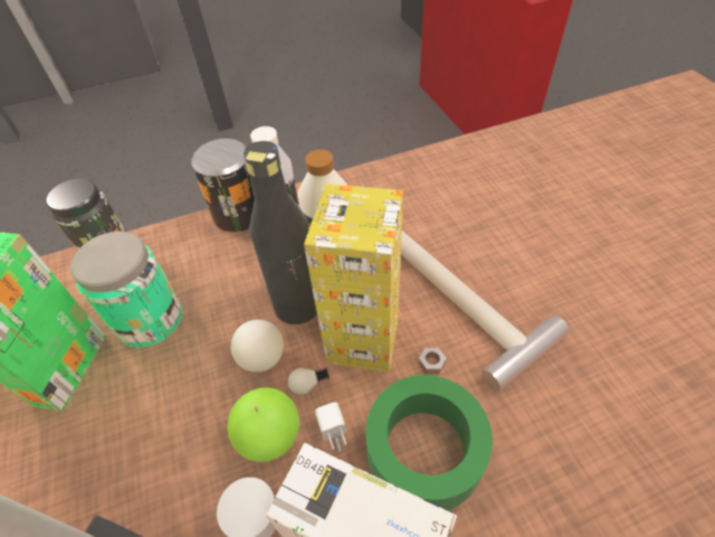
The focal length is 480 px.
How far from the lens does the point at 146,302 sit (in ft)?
1.70

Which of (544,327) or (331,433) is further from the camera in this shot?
(544,327)

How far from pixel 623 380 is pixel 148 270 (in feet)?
1.70

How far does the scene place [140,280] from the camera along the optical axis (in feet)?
1.64

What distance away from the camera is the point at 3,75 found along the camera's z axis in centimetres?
200.2

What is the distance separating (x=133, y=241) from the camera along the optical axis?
0.51 m

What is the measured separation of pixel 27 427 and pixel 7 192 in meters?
1.56

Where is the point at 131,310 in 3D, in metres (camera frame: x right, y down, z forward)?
(-0.239, 0.044, 0.512)

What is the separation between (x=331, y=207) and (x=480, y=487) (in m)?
0.30

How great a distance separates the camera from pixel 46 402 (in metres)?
0.51

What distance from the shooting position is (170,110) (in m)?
2.01

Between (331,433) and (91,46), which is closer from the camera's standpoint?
(331,433)

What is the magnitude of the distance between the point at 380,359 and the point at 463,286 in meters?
0.14

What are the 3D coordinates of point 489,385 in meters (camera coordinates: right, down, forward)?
(0.141, 0.125, 0.517)

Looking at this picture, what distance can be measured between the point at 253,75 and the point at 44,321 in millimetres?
1916

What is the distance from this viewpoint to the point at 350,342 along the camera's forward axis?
1.639ft

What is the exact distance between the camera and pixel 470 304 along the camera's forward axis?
560 mm

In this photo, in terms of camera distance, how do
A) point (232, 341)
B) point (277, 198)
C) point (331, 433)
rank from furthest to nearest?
point (232, 341) → point (331, 433) → point (277, 198)

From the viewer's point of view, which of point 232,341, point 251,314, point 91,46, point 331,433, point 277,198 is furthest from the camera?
point 91,46

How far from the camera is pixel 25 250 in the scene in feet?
1.48

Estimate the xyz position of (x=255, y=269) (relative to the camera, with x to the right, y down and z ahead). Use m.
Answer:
(-0.135, 0.001, 0.639)

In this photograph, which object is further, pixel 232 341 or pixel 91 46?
pixel 91 46

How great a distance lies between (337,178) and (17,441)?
1.436 ft
